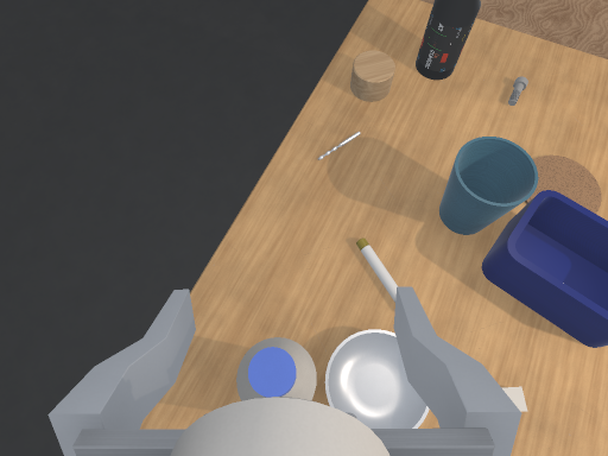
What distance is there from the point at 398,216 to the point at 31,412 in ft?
3.206

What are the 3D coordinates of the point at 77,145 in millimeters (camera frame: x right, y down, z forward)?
(-676, -247, 1264)

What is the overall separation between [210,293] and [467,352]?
264 mm

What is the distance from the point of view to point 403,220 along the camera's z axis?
0.474 meters

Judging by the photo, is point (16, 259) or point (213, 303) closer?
point (213, 303)

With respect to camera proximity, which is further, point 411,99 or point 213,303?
point 411,99

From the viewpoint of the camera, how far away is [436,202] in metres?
0.483

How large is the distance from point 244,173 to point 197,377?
87.2 cm

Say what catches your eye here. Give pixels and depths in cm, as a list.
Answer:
- bottle (277, 371): 26.4 cm
- bowl (373, 382): 40.0 cm
- coaster (568, 181): 48.9 cm
- cup (489, 179): 45.1 cm
- cylinder (372, 75): 51.3 cm
- bin (562, 254): 45.3 cm

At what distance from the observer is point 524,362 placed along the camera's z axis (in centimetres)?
41.1

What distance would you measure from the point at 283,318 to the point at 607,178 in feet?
1.346

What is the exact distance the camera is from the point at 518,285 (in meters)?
0.416

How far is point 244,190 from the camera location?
1199 mm

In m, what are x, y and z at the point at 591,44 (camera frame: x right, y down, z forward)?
(0.518, -0.330, 0.762)

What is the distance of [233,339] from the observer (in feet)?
1.381

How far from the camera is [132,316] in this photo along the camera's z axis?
1054 mm

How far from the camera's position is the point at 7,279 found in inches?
43.06

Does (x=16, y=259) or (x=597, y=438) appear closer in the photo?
(x=597, y=438)
